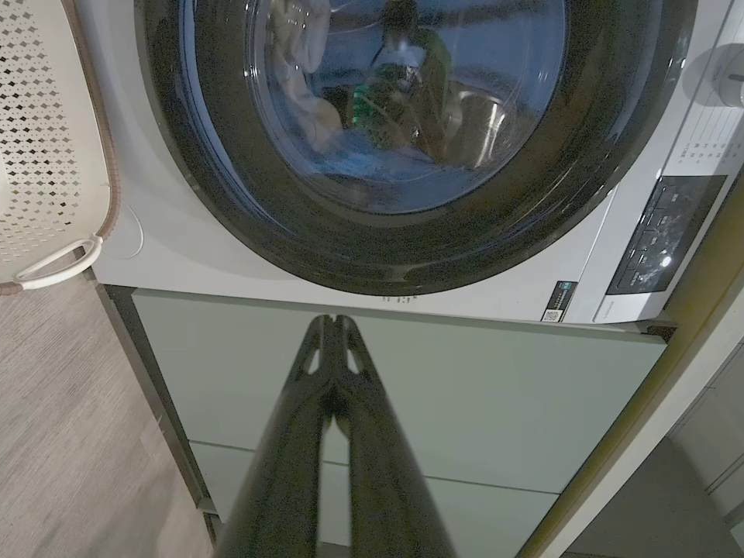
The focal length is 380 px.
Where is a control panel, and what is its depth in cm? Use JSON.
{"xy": [665, 233], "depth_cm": 40.9}
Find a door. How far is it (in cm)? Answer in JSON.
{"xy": [382, 256], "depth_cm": 43.8}
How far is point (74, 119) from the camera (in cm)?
42.0
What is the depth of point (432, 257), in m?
0.430
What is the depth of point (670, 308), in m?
0.468
